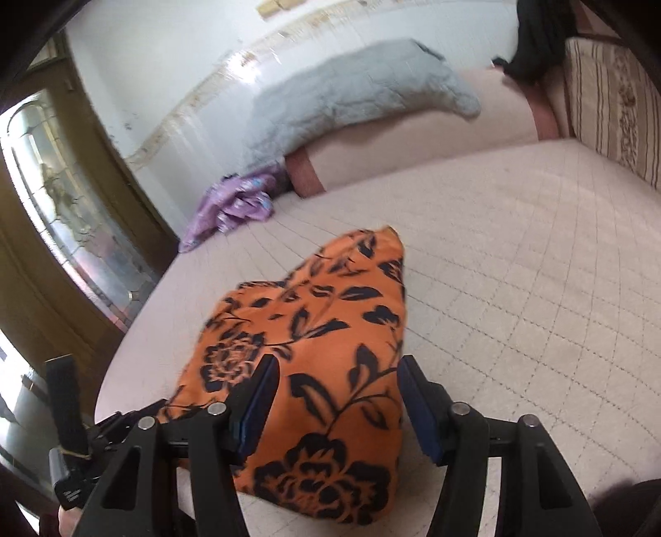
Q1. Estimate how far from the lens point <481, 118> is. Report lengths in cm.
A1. 42.9cm

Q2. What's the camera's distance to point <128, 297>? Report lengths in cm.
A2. 87.4cm

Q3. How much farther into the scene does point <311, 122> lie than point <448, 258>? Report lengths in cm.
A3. 24.7cm

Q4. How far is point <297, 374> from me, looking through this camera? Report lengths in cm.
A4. 14.7cm

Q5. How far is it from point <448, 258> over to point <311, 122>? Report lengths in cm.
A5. 47.2cm

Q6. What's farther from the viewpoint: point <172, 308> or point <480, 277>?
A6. point <172, 308>

